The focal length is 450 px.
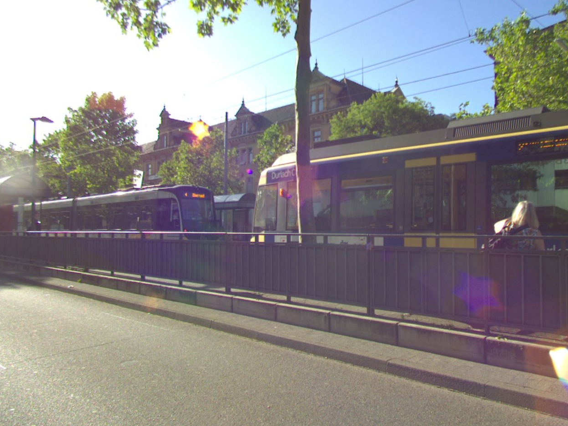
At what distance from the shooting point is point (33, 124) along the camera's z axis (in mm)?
15449

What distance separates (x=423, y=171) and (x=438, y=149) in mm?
1129

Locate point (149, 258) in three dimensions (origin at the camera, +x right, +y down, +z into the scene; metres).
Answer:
(-2.64, 0.87, 9.30)

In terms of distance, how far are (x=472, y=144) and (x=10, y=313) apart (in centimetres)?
874

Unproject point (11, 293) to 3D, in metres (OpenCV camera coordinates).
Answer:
(-6.25, 1.81, 11.16)

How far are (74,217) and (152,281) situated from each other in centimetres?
2410

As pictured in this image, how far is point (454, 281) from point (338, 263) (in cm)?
155

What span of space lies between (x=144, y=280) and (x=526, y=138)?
302 inches

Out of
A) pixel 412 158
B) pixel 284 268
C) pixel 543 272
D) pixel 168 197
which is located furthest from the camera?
pixel 168 197

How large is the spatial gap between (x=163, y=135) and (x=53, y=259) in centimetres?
6694

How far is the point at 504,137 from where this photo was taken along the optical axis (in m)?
7.69

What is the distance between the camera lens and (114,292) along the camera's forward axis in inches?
385

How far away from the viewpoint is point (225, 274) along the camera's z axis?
732 cm

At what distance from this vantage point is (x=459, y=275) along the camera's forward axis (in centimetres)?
447

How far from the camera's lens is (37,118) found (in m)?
15.5

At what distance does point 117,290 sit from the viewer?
979cm

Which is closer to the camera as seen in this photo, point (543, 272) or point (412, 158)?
point (543, 272)

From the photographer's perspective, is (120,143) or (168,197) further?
(120,143)

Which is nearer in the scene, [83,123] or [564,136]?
[564,136]

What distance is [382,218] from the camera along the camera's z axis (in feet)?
33.5

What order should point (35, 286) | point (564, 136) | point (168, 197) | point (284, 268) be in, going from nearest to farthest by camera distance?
point (284, 268) < point (564, 136) < point (35, 286) < point (168, 197)

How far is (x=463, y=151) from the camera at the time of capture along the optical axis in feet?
27.0

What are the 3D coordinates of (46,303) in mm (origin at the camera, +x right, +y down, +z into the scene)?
(-4570, 1713, 9291)
